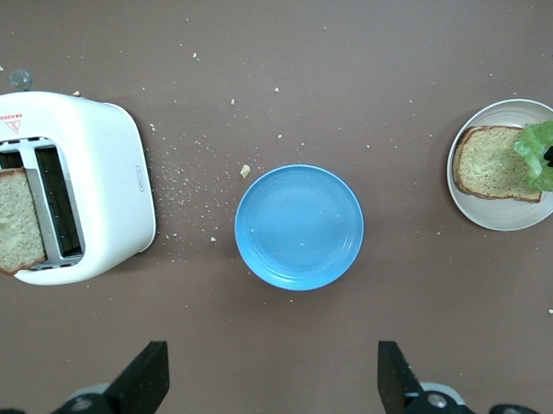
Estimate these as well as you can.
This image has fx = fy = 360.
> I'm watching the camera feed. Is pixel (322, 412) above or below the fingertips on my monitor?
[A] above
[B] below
B
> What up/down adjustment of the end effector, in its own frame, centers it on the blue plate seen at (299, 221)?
Up 0.015 m
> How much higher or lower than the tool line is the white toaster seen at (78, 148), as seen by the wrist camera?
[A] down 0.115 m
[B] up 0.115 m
B
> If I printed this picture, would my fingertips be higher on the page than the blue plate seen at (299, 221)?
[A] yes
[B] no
B
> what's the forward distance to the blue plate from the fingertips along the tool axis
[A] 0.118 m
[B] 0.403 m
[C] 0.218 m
B
